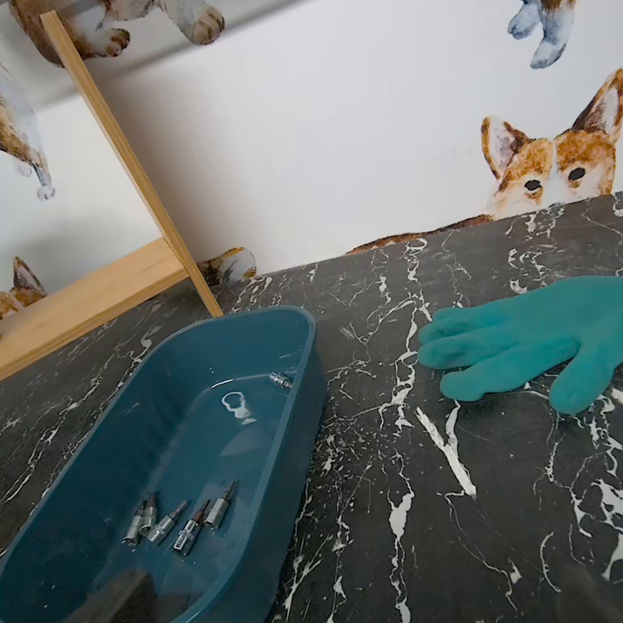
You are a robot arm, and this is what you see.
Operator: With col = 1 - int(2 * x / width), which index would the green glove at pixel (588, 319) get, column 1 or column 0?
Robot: column 0
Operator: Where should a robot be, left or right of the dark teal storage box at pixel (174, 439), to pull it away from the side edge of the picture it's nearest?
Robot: right
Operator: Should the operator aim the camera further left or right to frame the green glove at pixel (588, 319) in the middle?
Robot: right
